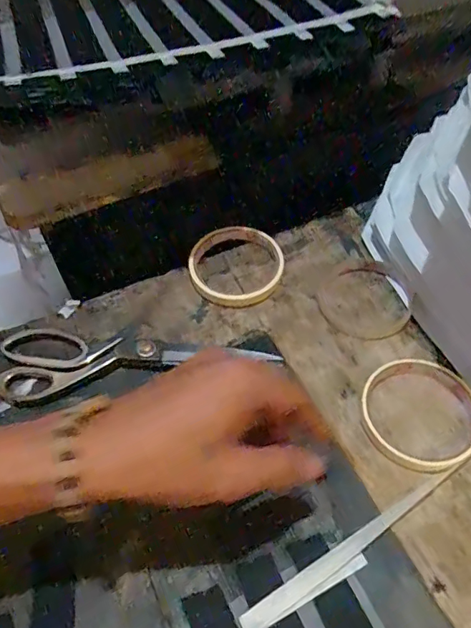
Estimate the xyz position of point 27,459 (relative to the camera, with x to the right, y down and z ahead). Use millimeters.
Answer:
(-96, 67, 214)

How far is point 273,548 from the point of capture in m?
0.304

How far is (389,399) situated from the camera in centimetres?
36.4

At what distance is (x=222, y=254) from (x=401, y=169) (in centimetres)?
19.8

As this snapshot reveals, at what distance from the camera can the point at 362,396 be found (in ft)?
1.197

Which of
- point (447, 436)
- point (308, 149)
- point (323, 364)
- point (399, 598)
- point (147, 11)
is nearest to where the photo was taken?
point (399, 598)

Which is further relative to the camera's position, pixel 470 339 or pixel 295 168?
pixel 295 168

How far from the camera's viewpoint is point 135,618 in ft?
0.915

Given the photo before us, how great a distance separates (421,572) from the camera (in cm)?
29.2

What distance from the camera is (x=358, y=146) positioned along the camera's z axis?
0.487m

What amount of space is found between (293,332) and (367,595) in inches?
8.03

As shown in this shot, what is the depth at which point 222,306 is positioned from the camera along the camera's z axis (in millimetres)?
426

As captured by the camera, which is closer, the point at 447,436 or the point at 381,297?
the point at 447,436

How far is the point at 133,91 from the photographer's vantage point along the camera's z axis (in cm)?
37.8

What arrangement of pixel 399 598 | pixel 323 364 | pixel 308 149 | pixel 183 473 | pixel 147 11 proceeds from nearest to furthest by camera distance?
1. pixel 183 473
2. pixel 399 598
3. pixel 323 364
4. pixel 308 149
5. pixel 147 11

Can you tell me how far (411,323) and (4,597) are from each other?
356 millimetres

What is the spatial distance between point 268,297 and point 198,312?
0.066 meters

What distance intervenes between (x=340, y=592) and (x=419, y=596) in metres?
0.048

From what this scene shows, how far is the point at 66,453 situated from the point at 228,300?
0.782ft

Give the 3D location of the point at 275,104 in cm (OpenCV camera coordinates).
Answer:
(3.7, -19.7, 43.8)

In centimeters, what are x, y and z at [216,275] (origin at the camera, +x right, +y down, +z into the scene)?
(-1.8, -3.7, 44.7)

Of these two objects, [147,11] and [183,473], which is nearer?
[183,473]

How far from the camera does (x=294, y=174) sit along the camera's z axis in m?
0.508
